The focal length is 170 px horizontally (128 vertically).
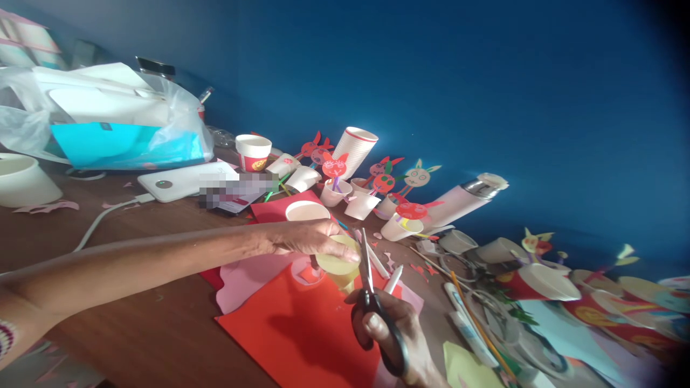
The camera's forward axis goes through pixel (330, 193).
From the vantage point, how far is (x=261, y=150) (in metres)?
0.40

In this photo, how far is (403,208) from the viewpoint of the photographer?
32.3 cm

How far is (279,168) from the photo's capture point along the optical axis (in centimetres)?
41.3

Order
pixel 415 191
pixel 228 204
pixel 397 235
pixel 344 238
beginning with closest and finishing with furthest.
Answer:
1. pixel 344 238
2. pixel 228 204
3. pixel 397 235
4. pixel 415 191

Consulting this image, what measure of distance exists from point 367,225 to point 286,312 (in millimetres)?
261

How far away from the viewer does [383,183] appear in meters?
0.40

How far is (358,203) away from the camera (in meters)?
0.38

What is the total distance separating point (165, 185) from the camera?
29.3 centimetres

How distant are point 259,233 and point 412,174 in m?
0.37

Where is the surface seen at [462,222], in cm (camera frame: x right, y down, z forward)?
(34.0, 9.8, 43.4)

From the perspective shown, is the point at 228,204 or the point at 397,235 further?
the point at 397,235

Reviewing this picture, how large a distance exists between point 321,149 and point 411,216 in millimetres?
293

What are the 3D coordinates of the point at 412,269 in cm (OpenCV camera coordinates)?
(16.9, 20.6, 34.8)

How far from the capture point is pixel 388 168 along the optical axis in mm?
398

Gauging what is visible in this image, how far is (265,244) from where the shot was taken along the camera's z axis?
0.575 feet

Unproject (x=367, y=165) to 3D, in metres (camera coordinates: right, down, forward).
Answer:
(0.093, -0.096, 0.433)

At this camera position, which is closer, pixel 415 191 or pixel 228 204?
pixel 228 204

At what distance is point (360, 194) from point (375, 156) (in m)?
0.13

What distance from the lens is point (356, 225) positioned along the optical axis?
1.316ft

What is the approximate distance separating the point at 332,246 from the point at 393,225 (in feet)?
0.78

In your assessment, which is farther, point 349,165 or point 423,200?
point 423,200

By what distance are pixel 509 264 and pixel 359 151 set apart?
57.4cm

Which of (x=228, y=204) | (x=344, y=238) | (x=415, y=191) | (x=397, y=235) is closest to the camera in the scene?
(x=344, y=238)
